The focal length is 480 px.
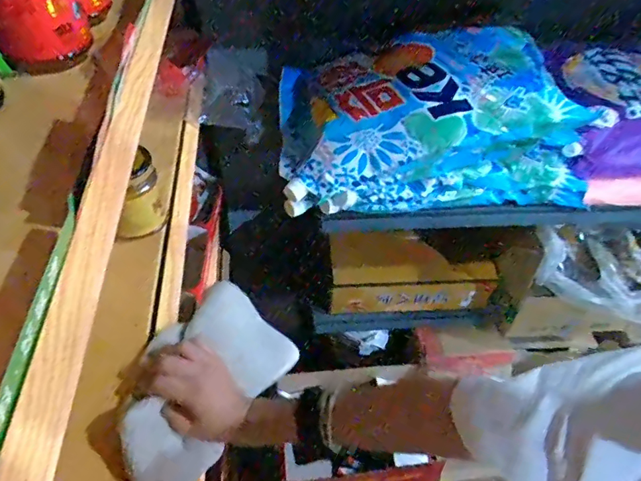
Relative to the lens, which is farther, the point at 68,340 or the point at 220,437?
the point at 220,437

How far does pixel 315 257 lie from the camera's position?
108.0 cm

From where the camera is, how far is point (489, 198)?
3.017 feet

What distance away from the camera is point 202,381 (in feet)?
1.541

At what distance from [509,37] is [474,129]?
23.2 centimetres

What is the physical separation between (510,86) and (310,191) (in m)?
0.375

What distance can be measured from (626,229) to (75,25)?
3.479ft

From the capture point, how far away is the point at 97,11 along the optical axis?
20.07 inches

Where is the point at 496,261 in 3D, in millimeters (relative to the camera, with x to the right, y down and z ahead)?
(404, 48, 1101)

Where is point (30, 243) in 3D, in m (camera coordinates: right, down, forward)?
(-0.187, 0.002, 0.308)

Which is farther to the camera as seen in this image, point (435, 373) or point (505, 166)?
point (435, 373)

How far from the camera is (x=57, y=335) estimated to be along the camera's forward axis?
0.272 metres

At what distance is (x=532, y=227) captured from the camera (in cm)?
100.4

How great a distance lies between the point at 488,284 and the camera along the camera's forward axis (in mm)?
1153

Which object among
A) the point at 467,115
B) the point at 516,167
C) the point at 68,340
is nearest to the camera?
the point at 68,340

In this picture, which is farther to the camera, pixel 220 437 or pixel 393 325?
pixel 393 325

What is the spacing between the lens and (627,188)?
0.920m

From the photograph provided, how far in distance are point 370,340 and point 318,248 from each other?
32.8cm

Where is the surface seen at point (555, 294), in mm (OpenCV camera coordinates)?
(524, 120, 1067)

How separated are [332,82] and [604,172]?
541mm

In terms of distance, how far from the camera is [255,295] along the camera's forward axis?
3.896 feet

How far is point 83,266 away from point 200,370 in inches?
7.67

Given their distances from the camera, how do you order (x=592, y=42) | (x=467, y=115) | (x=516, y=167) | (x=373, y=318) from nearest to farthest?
(x=467, y=115) < (x=516, y=167) < (x=592, y=42) < (x=373, y=318)
